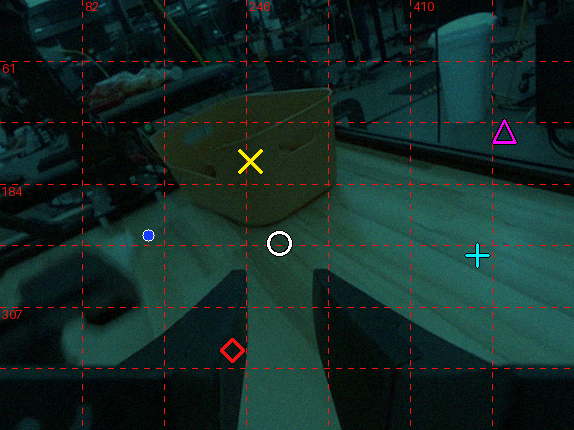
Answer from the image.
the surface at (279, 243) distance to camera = 44.8cm
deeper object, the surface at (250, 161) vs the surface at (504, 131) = the surface at (504, 131)
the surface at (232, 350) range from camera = 7.2cm
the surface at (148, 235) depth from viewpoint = 56.7cm
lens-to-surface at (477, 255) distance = 34.3cm
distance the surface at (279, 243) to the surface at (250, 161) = 9.9cm
